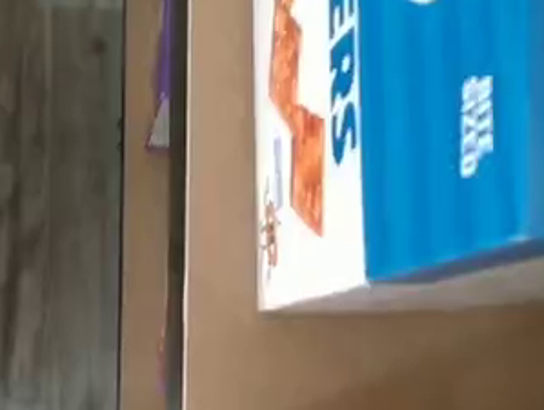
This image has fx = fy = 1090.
[request] Find which of pixel (x=541, y=199) and pixel (x=53, y=2) lies farther from the camera.
[reply] pixel (x=53, y=2)
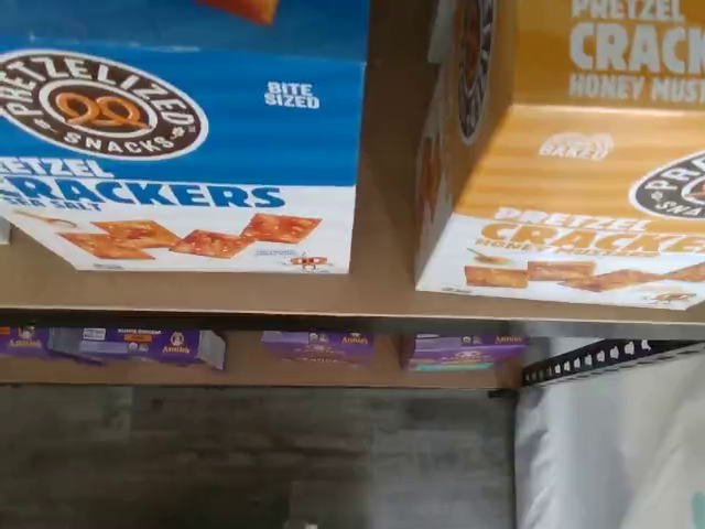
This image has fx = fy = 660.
[request] Find which of pixel (x=85, y=179) and pixel (x=587, y=429) lies farther from the camera.
[reply] pixel (x=587, y=429)
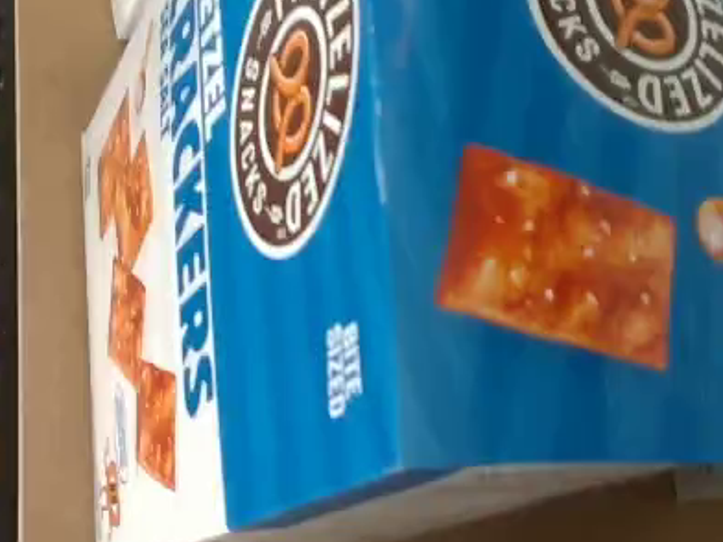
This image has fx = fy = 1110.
[request] Find which of pixel (x=15, y=421) and pixel (x=471, y=177) lies farther from the camera.
[reply] pixel (x=15, y=421)
